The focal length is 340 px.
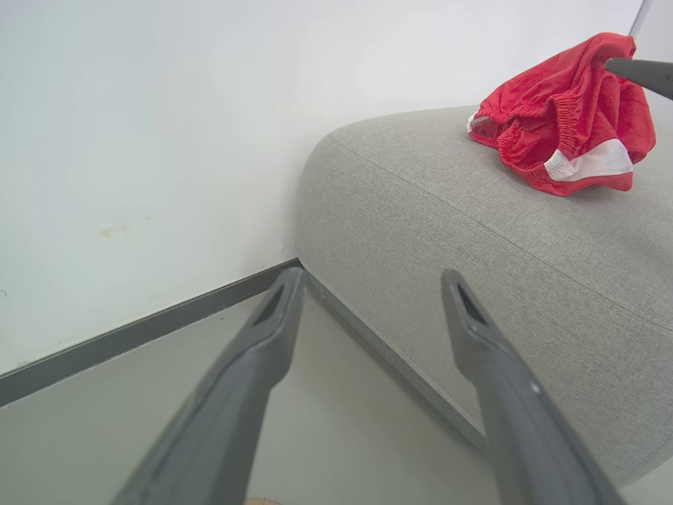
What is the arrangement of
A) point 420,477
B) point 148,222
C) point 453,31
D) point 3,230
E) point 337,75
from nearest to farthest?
point 3,230 < point 420,477 < point 148,222 < point 337,75 < point 453,31

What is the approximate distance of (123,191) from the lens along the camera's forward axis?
43.2 cm

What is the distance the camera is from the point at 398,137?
45.2 centimetres

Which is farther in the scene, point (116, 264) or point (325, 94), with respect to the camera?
point (325, 94)

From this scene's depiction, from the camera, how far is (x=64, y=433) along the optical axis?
43.8cm

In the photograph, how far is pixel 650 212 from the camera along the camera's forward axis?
0.33 metres

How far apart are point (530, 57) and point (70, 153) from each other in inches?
38.58

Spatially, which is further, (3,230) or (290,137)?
(290,137)

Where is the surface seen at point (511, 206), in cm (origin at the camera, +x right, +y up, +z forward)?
(18.3, 4.8, 33.6)

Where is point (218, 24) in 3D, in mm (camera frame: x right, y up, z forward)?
(-133, 260, 400)

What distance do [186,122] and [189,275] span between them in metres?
0.23

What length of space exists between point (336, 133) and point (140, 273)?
34.2cm

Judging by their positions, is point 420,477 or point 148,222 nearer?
point 420,477

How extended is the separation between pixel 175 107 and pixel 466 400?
1.591 ft

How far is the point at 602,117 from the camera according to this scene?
32.3 centimetres

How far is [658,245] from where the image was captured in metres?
0.29

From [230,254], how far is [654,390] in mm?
564

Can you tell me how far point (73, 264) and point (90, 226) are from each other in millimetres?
54

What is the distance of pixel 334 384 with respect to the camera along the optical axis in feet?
1.71

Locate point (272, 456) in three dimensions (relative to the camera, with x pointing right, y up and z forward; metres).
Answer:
(-0.083, -0.265, 0.434)

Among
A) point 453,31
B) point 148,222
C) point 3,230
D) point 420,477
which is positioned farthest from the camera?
point 453,31

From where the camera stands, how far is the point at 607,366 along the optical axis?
0.839 feet

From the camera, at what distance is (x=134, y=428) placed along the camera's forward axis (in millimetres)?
449
